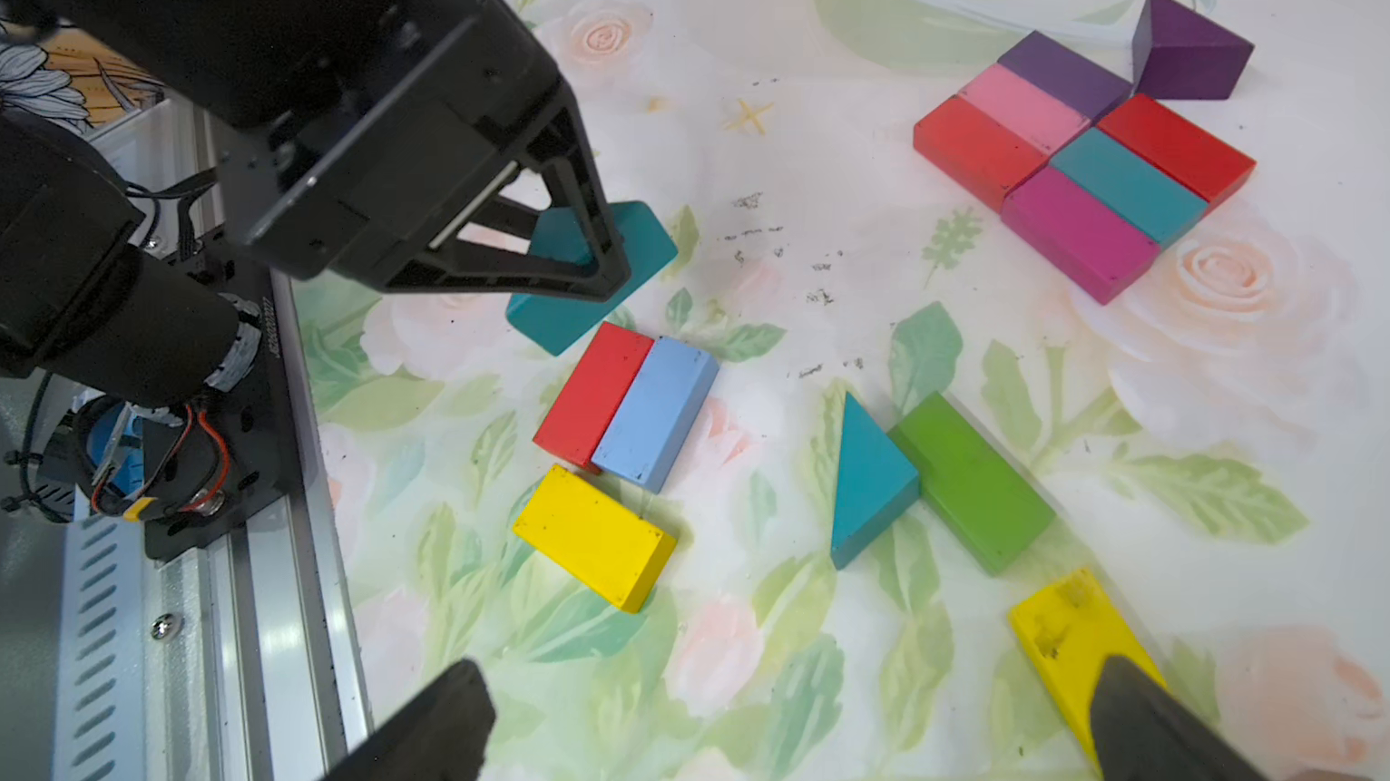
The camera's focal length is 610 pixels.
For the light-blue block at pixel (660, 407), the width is 0.031 metres.
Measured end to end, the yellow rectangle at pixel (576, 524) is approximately 0.061 metres.
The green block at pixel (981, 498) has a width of 0.030 metres.
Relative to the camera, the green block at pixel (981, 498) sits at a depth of 0.217 metres.
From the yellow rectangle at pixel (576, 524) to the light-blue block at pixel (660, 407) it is 0.053 metres.
